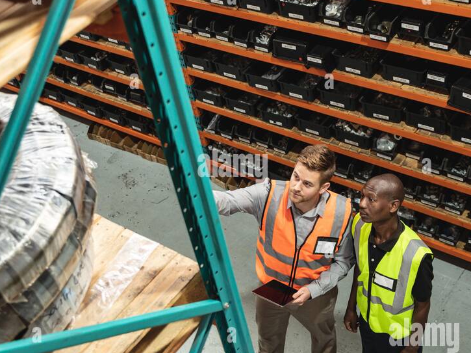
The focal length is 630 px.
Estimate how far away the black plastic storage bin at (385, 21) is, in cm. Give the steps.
Opposite edges: (382, 4), (382, 41)
Physical span ≈ 27.8 cm
Span in the image = 41 - 4 = 37 px
Depth = focal length * physical span / span in the image = 630 * 27.8 / 37 = 473.4 cm
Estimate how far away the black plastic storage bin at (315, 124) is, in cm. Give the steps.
Opposite edges: (296, 119), (333, 129)
Physical span ≈ 34.9 cm
Span in the image = sqrt((333 - 296)^2 + (129 - 119)^2) = 38 px
Depth = focal length * physical span / span in the image = 630 * 34.9 / 38 = 578.6 cm
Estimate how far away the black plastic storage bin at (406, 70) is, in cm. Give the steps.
Opposite edges: (381, 66), (425, 74)
Physical span ≈ 35.3 cm
Span in the image = sqrt((425 - 381)^2 + (74 - 66)^2) = 45 px
Depth = focal length * physical span / span in the image = 630 * 35.3 / 45 = 494.2 cm
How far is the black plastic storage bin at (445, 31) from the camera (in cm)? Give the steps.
Opposite edges: (447, 15), (435, 49)
Physical span ≈ 25.9 cm
Span in the image = sqrt((447 - 435)^2 + (49 - 15)^2) = 36 px
Depth = focal length * physical span / span in the image = 630 * 25.9 / 36 = 453.2 cm
